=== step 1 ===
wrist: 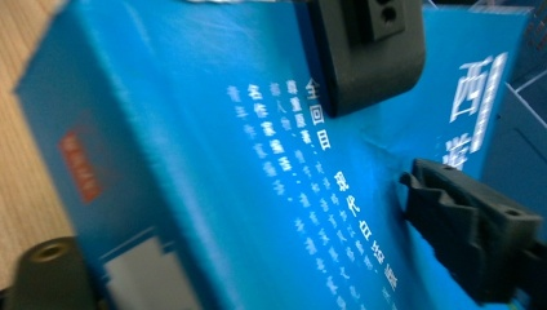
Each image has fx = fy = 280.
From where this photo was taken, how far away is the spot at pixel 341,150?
~7.6 centimeters
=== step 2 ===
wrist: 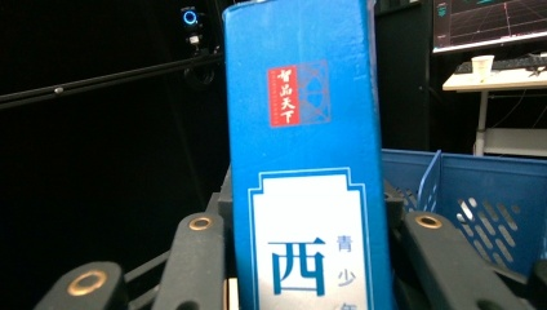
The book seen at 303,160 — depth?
~6.9 centimeters
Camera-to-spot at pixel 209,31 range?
~138.8 centimeters
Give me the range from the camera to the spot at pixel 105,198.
~115.9 centimeters
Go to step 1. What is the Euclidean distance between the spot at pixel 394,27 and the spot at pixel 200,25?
~4.3 centimeters
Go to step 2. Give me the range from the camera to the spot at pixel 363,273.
~6.5 centimeters
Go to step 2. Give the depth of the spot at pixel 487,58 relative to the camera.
~118.1 centimeters
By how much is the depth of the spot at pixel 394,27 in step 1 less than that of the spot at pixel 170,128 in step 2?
128.8 centimeters
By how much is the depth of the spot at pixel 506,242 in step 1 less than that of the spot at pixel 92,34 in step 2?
100.7 centimeters
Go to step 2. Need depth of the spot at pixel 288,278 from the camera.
~6.9 centimeters
